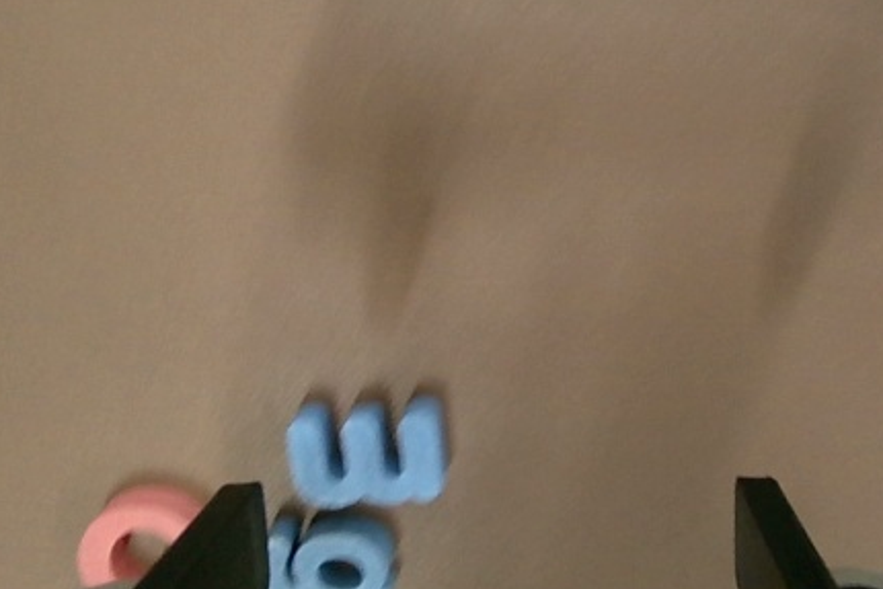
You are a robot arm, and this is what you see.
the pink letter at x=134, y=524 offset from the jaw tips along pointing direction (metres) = 0.028
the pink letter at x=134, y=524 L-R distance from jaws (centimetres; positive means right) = -9.2
